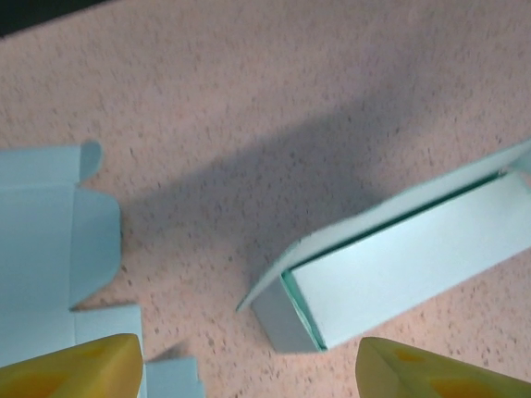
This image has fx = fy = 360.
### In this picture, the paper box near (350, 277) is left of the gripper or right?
right

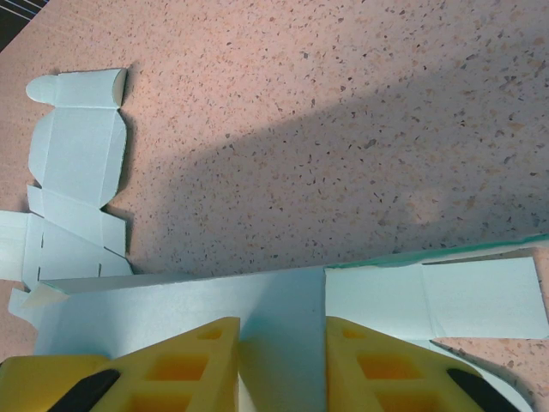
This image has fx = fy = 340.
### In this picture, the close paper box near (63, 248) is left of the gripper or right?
left

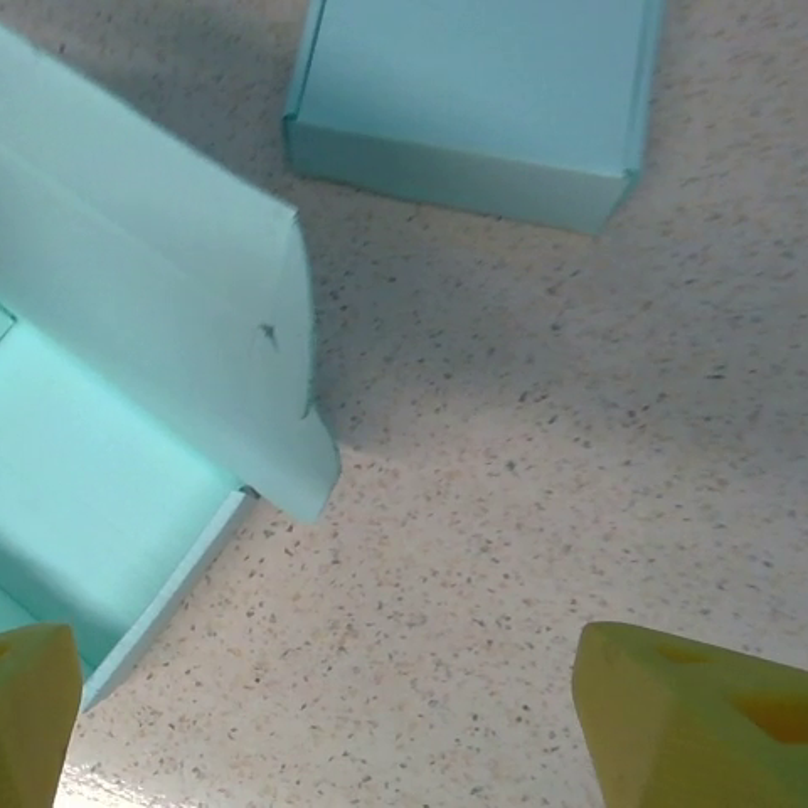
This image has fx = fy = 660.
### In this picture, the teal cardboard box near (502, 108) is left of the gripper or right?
right

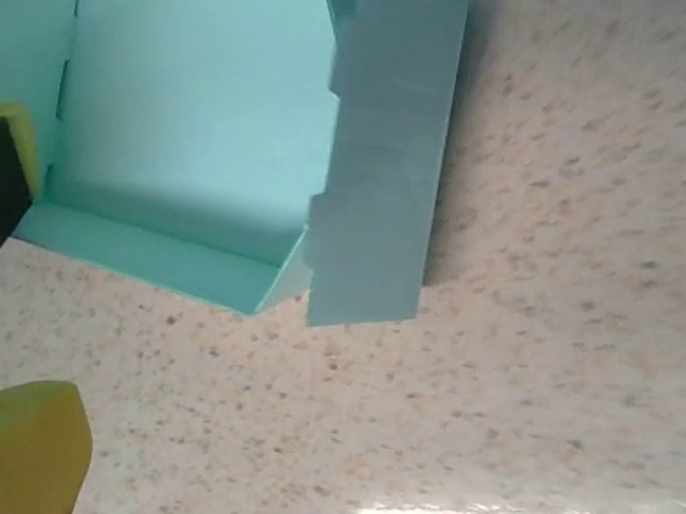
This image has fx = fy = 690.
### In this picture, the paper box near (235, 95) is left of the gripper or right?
left

